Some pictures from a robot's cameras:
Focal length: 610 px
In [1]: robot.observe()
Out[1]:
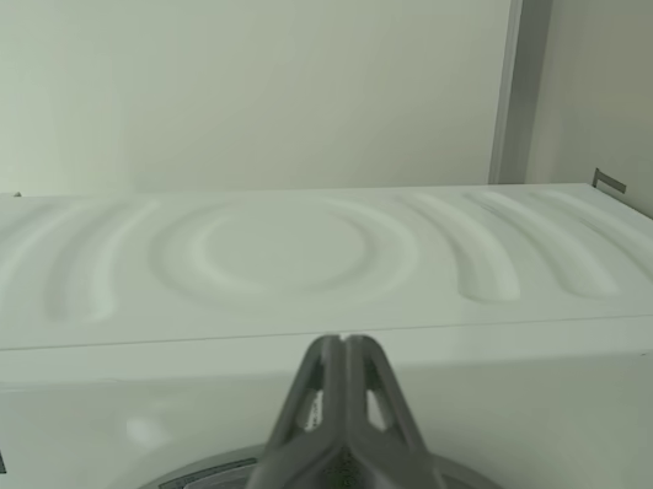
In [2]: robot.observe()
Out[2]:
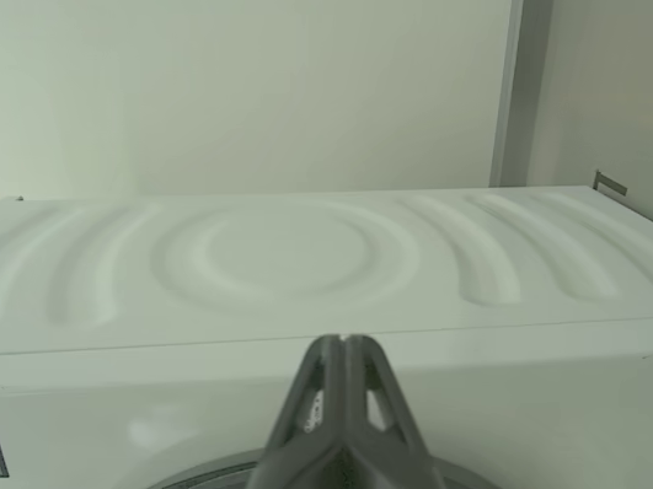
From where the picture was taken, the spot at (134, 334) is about 47 cm away.
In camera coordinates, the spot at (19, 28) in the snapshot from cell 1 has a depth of 91 cm.
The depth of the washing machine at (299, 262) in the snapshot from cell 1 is 61 cm.
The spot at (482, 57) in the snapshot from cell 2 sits 104 cm from the camera.
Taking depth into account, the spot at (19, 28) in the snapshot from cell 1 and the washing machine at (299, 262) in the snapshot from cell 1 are 60 cm apart.
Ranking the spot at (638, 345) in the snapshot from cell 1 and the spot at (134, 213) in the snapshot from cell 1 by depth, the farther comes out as the spot at (134, 213) in the snapshot from cell 1.
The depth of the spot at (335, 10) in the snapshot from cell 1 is 98 cm.
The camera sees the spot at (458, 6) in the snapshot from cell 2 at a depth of 101 cm.
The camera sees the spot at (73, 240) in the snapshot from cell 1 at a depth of 66 cm.
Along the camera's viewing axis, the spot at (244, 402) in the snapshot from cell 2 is 44 cm out.
